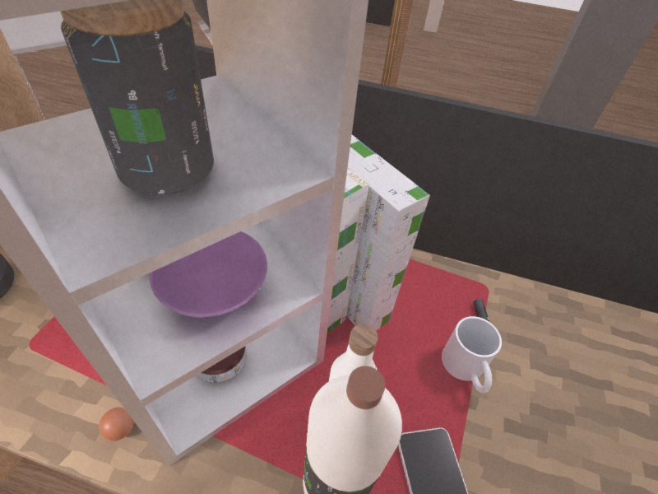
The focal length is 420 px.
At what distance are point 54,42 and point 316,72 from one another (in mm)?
2027

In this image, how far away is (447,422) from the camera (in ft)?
2.08

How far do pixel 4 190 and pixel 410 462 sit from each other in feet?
1.85

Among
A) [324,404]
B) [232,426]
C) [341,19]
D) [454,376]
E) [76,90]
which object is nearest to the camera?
[341,19]

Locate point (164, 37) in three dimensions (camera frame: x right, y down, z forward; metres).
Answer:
(-0.107, -0.137, 0.275)

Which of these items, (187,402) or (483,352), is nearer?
(187,402)

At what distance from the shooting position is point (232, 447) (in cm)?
59.0

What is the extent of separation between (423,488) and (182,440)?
33.2 centimetres

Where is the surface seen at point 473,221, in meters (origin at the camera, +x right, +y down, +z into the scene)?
(0.354, -0.063, 1.033)

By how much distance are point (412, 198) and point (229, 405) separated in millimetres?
393

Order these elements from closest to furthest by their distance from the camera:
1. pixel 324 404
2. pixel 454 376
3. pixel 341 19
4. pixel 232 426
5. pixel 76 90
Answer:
pixel 341 19, pixel 324 404, pixel 232 426, pixel 454 376, pixel 76 90

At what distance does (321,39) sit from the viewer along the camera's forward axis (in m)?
0.33

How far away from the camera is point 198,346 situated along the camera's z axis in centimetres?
47.1

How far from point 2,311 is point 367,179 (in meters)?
0.65

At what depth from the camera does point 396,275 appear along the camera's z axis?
0.63 metres

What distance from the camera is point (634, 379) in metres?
0.70

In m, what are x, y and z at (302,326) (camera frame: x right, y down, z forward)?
(-0.041, 0.122, 0.649)

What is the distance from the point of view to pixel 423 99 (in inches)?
33.65

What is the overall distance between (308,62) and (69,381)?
0.59 m

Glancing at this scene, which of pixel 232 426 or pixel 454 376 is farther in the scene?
pixel 454 376

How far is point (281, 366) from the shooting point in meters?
0.66

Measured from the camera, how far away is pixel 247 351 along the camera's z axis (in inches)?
26.46

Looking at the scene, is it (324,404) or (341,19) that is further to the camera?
(324,404)
